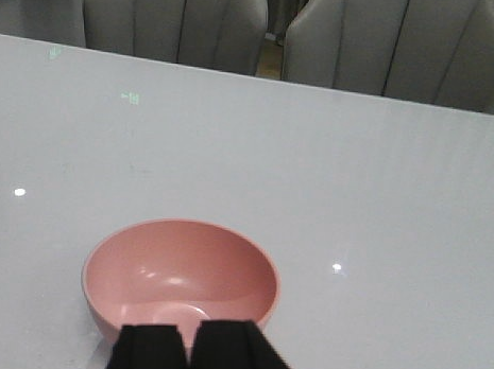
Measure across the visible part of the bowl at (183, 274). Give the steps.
Physical span ~ 13.4 cm
Edge pixels: (82, 276), (279, 290)
Span in the image = sqrt((279 - 82)**2 + (290 - 276)**2) = 197 px
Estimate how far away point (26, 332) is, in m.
0.380
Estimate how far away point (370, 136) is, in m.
0.706
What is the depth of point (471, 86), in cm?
109.2
